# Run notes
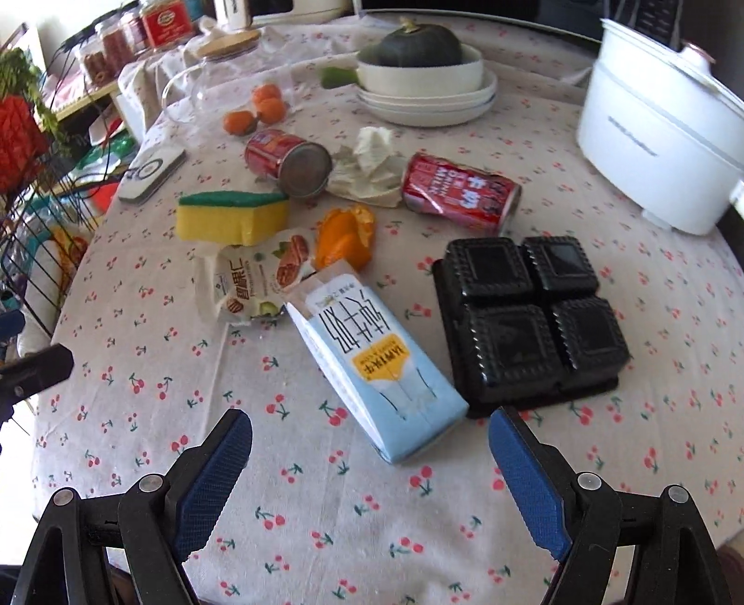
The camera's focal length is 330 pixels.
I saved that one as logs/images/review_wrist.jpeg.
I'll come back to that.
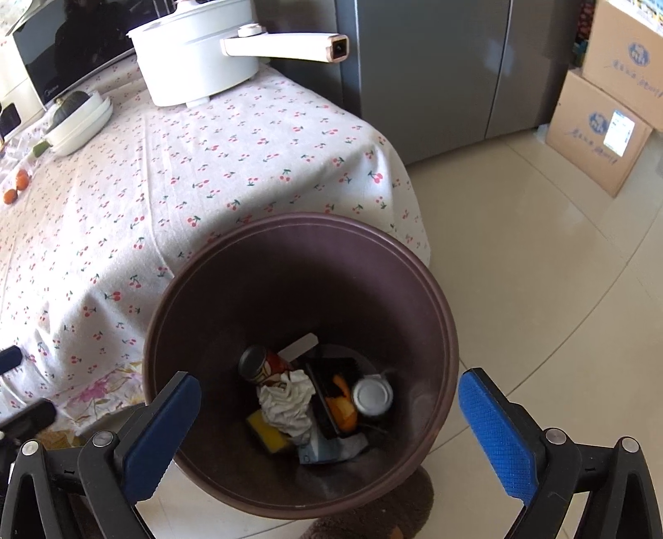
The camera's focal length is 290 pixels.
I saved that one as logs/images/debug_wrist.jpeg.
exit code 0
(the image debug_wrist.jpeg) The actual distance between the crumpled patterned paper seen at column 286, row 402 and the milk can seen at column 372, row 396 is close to 11.5 cm.
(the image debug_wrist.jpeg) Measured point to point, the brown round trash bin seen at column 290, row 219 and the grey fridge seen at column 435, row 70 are 49.2 cm apart.
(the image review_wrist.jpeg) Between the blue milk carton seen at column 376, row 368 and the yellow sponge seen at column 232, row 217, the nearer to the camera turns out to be the blue milk carton.
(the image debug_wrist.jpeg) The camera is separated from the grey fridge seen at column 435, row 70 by 47.3 cm.
